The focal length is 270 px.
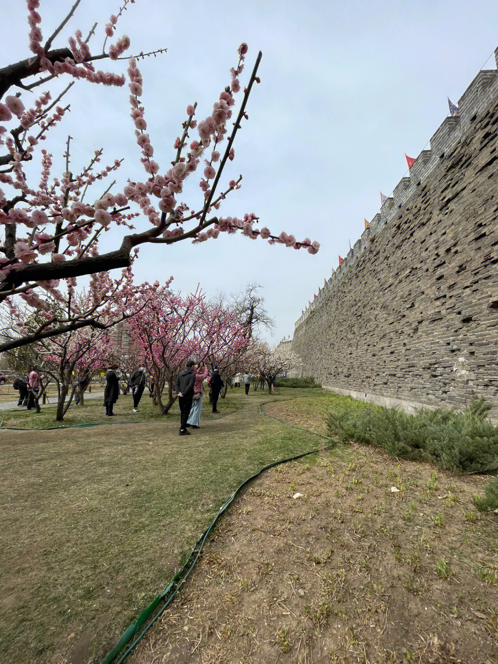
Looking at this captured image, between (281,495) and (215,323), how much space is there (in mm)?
12951

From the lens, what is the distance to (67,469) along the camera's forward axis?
417cm

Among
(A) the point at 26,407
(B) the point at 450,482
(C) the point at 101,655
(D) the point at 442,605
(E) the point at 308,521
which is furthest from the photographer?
(A) the point at 26,407

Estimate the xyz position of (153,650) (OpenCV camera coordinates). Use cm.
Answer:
(-55, 182, 157)

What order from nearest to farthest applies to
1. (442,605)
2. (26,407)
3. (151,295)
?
(442,605) → (151,295) → (26,407)

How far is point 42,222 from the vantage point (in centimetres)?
201

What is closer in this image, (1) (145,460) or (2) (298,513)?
(2) (298,513)

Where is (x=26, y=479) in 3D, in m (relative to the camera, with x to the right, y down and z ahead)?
(-3.05, 2.02, 3.75)

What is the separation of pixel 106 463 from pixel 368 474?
4.04 m

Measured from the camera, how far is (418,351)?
8141 millimetres

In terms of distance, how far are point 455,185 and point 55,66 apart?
8688 millimetres

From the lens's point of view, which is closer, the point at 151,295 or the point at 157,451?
the point at 157,451

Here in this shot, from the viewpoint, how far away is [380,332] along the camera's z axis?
433 inches

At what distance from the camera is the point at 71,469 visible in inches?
164

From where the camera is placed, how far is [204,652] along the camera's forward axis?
1558mm

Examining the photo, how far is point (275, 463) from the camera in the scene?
427 centimetres

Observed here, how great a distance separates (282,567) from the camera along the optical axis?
2182mm

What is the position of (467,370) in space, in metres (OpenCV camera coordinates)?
(4.93, 0.86, 6.16)

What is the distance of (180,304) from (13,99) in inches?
372

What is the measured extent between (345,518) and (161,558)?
70.9 inches

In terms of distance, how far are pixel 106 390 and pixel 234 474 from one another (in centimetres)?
754

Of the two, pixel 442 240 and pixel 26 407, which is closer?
pixel 442 240

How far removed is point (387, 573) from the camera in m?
2.09
